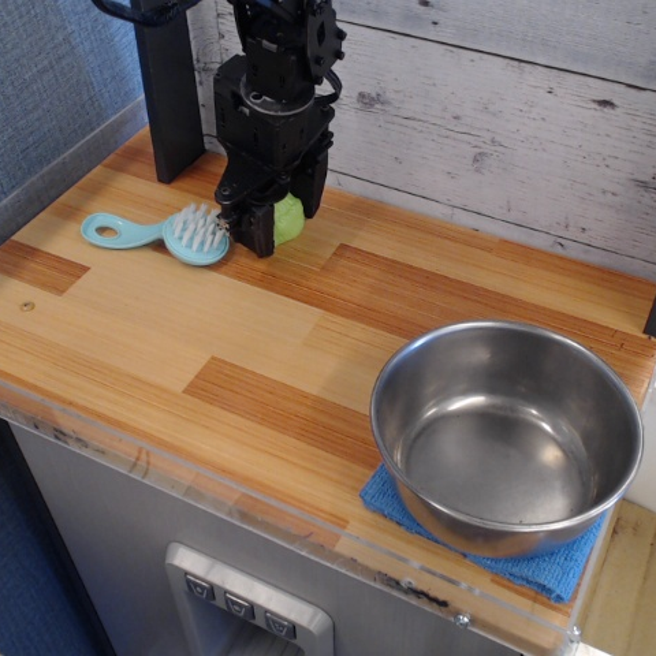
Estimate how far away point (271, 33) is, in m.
0.415
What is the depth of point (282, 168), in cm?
47.4
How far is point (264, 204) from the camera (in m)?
0.476
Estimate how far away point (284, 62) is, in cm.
41.5
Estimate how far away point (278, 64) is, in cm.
41.9
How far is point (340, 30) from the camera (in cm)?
43.3
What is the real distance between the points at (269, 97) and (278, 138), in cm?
2.4
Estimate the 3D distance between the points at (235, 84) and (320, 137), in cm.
7.9
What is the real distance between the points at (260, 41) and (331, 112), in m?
0.097
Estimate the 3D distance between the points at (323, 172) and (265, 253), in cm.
6.2
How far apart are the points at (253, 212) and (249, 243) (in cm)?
4.6
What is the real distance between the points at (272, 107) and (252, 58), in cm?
2.6
